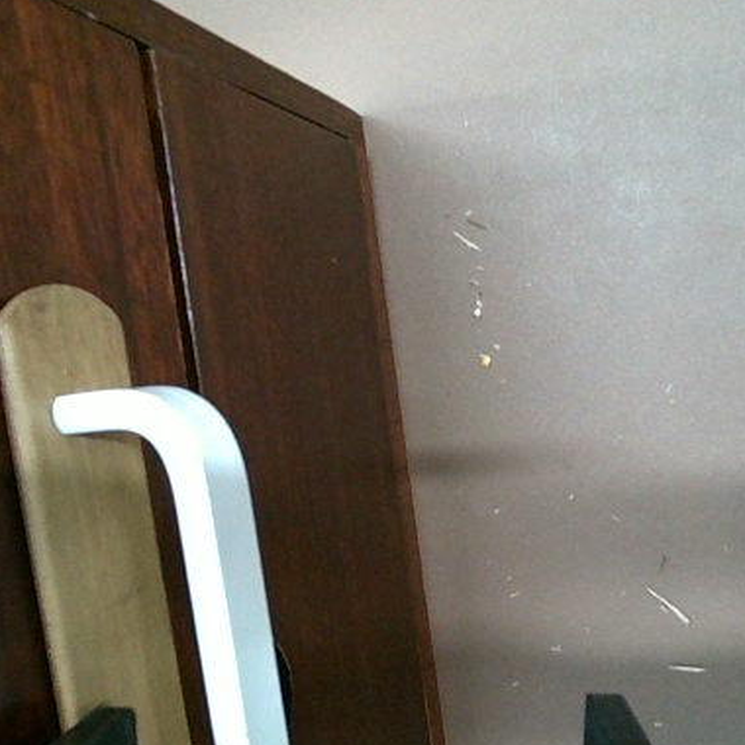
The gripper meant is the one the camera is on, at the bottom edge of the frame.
How does the arm need to move the fingertips, in the gripper frame, to reach the brass plate @ (75, 546)?
(A) left: 52 mm, then down: 44 mm, then back: 21 mm (B) right: 52 mm, then down: 44 mm, then back: 21 mm (C) right: 52 mm, then up: 44 mm, then back: 21 mm (D) left: 52 mm, then up: 44 mm, then back: 21 mm
(D) left: 52 mm, then up: 44 mm, then back: 21 mm

Measure how far the handle @ (220, 604) sits above or below the gripper's centerline in the wrist view.
(A) up: 36 mm (B) down: 36 mm
(A) up: 36 mm

Need the left-right offset of the handle @ (220, 604) wrt the fingertips.
(A) left: 22 mm (B) right: 22 mm
(A) left: 22 mm

From the camera, how far is the handle @ (220, 604)?
(A) 129 mm (B) 186 mm
(A) 129 mm

